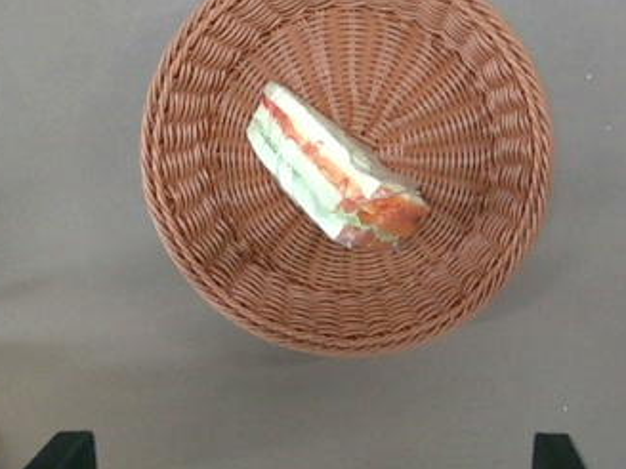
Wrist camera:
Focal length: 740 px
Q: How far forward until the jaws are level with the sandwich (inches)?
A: 12.6 inches
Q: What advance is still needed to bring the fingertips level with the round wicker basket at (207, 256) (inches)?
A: 15.3 inches
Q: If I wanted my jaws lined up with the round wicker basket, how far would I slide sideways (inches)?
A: left by 4.4 inches
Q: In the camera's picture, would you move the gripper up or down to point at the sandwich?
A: up
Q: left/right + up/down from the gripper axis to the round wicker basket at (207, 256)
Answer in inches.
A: left by 4.4 inches, down by 1.9 inches
